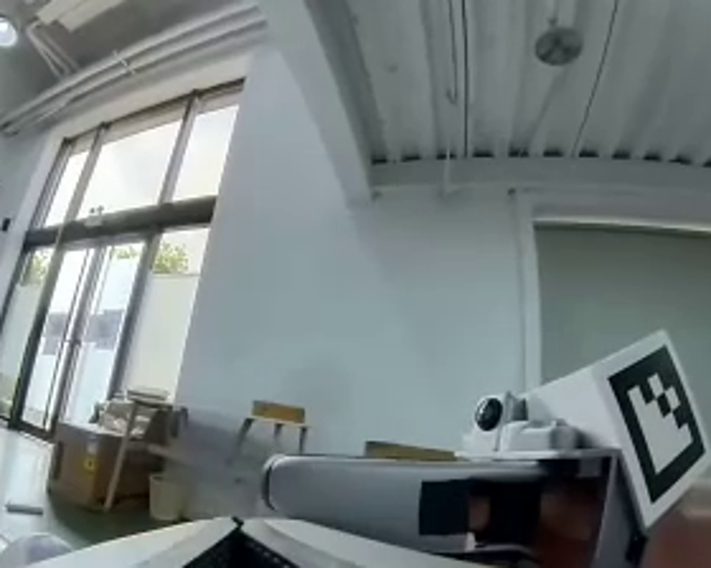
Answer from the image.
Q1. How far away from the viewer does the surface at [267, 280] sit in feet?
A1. Approximately 9.0 feet.

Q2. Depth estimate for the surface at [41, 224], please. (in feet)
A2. Approximately 13.4 feet.

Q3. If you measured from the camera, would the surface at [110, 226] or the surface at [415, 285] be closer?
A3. The surface at [415, 285].

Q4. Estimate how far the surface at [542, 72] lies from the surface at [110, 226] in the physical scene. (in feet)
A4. Approximately 13.2 feet.

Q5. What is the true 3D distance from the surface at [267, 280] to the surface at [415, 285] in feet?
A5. Approximately 3.4 feet.

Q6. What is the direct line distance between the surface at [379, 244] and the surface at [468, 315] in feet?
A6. Approximately 2.4 feet.

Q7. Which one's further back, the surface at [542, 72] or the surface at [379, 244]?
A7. The surface at [379, 244].

